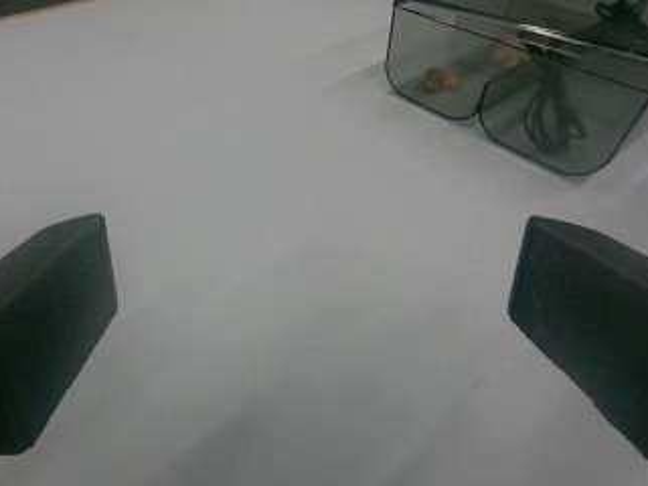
lens-to-point at (436,248) distance (centimetres) = 16.9
the point at (440,268) depth beyond the point at (399,446) (centimetres) = 4.7
the point at (403,160) or the point at (82,209) farther away = point at (403,160)
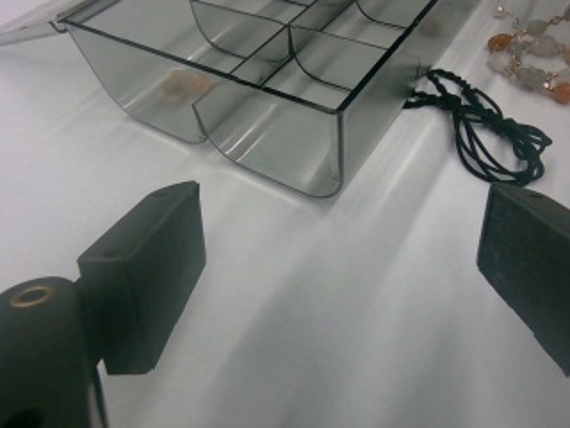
lens-to-point at (77,218) distance (centimetres) = 15.3
the point at (410,91) depth beyond the point at (421,307) (centimetres) = 4.6
the point at (48,111) or the point at (195,302) farther away = point at (48,111)
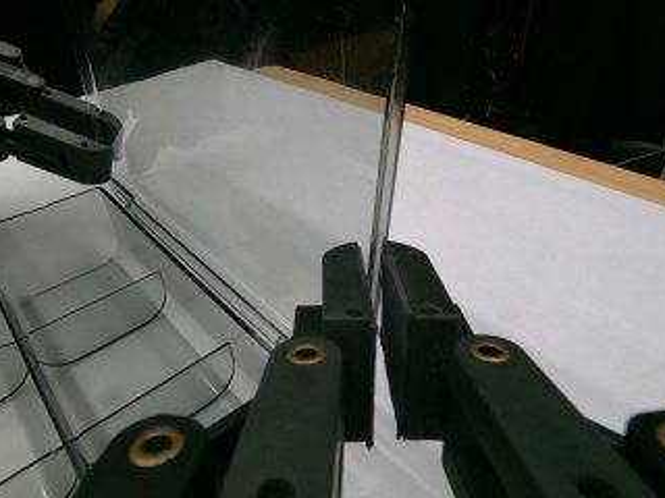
lens-to-point at (526,54) distance (centimetres) = 177.3
the point at (601,281) or the point at (73,476) farther away = point at (601,281)
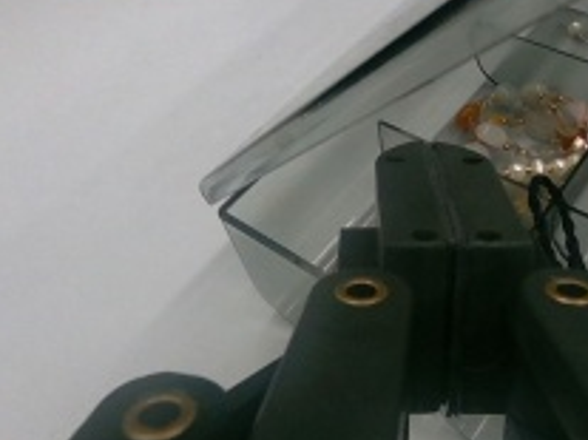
lens-to-point at (367,151) distance (centimetres) = 20.6
the point at (543,188) or the point at (146,325) farther away = point at (146,325)
